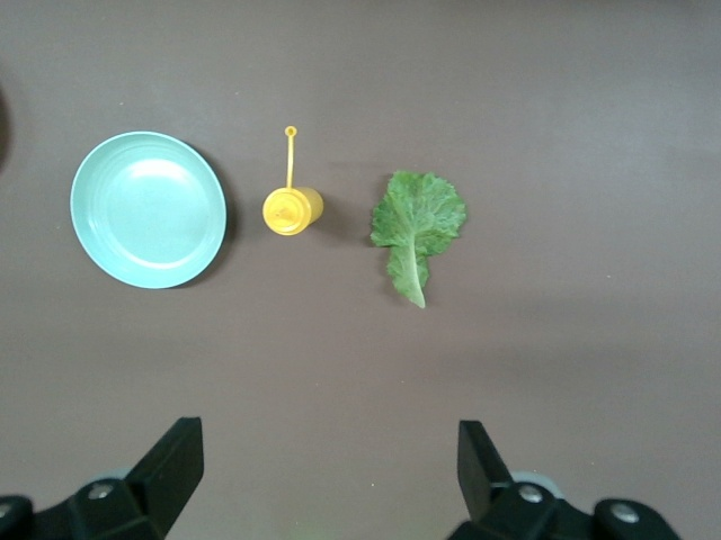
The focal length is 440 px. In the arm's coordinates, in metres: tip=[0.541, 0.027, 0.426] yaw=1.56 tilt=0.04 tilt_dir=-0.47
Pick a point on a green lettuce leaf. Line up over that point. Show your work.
Green lettuce leaf: pixel (419, 216)
Going straight down, the gripper lands at: (358, 267)
Error right in the picture: about 0.080 m
Error up in the picture: about 0.068 m
Picture right, in the arm's axes = (cos(yaw), sin(yaw)) = (cos(1.56), sin(1.56)) = (0.011, 1.000)
Picture up, in the arm's axes = (-sin(yaw), cos(yaw)) = (-1.000, 0.011)
Move = error right * picture right + error up * picture up = 0.080 * (0.011, 1.000) + 0.068 * (-1.000, 0.011) = (-0.067, 0.081) m
Target = tip + move = (0.541, 0.027) + (-0.067, 0.081) = (0.474, 0.108) m
Distance to move = sqrt((-0.067)^2 + 0.081^2) = 0.105 m
Already lined up (within 0.02 m)? 0.105 >= 0.02, so no
